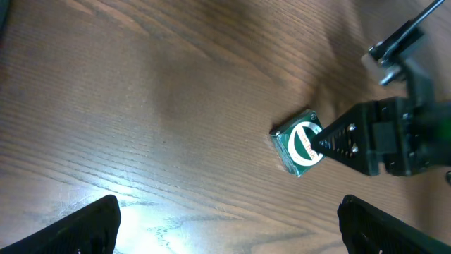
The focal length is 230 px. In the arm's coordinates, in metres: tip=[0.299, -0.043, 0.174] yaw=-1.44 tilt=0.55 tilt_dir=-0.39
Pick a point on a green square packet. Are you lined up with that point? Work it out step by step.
Green square packet: at (292, 136)
Spot straight below the gripper: (181, 158)
Gap right in the image ≈ 0.132 m
Gap up in the image ≈ 0.026 m
Image right, in the arm's axes = (cos(yaw), sin(yaw)) = (cos(-1.44), sin(-1.44)) = (0.130, -0.991)
Image up, in the arm's axes = (-sin(yaw), cos(yaw)) = (0.991, 0.130)
Move = gap right × image right + gap up × image up = 0.132 × (0.130, -0.991) + 0.026 × (0.991, 0.130) = (0.043, -0.127) m
New position = tip + move = (0.299, -0.043) + (0.043, -0.127) = (0.342, -0.170) m
Length of the move = √(0.043² + (-0.127)²) = 0.134 m
Lined up (within 0.02 m)? 0.134 ≥ 0.02, so no
